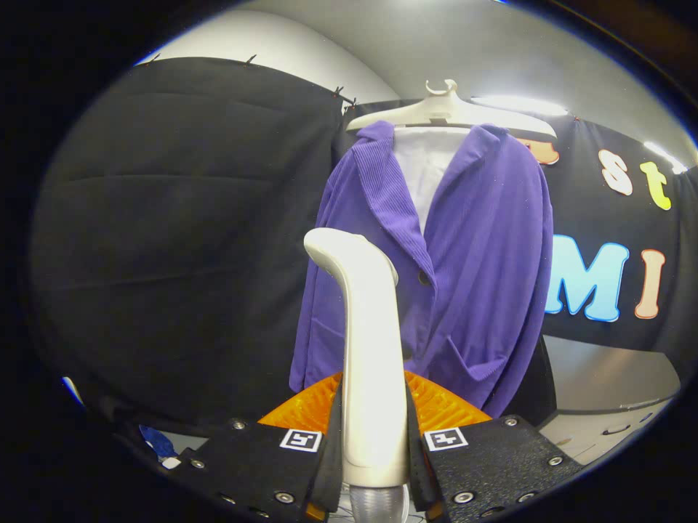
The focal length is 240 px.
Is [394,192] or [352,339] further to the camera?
[394,192]

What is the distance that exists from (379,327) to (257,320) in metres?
0.869

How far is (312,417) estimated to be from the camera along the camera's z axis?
0.271 ft

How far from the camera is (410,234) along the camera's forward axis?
11.32 inches

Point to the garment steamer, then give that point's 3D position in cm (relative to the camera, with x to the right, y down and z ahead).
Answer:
(371, 349), at (1.1, 5.1, 11.4)

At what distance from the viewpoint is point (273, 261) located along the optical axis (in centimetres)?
91.3

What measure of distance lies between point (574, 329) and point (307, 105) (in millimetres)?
1554

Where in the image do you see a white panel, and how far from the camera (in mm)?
(425, 171), 315 mm

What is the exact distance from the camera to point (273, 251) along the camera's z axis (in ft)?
2.971

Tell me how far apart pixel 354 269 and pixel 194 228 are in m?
0.741

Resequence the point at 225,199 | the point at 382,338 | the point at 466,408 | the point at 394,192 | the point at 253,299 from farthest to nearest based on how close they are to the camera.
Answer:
the point at 253,299 > the point at 225,199 > the point at 394,192 > the point at 382,338 > the point at 466,408

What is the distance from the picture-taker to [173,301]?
2.064 ft

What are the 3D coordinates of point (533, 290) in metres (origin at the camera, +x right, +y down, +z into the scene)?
(0.238, 0.041, 0.240)

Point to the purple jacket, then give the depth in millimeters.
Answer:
(475, 290), 258 millimeters

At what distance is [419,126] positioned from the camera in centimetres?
33.2

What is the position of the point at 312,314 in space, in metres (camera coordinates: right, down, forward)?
(-0.062, 0.100, 0.385)

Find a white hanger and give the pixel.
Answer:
(449,109)

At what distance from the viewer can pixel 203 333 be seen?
2.330 feet

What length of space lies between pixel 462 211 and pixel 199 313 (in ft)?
2.775

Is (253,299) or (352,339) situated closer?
(352,339)

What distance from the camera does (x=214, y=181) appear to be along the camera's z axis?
693 millimetres
